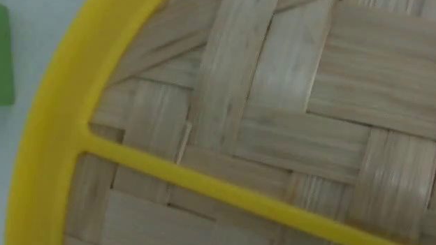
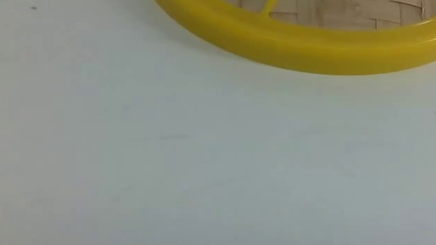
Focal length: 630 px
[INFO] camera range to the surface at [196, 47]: 338 mm
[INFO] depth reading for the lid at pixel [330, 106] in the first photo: 142 mm
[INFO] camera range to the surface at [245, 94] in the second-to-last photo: 147 mm
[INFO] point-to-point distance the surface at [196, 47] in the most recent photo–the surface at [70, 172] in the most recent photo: 101 mm
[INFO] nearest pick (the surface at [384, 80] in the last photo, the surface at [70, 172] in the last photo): The surface at [70, 172] in the last photo
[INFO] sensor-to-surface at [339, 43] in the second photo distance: 314 mm
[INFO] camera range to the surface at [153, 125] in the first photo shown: 155 mm
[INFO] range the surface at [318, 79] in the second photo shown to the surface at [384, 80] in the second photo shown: 35 mm
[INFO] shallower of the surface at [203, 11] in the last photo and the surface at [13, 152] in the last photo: The surface at [13, 152] in the last photo
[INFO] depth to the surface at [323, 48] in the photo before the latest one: 145 mm
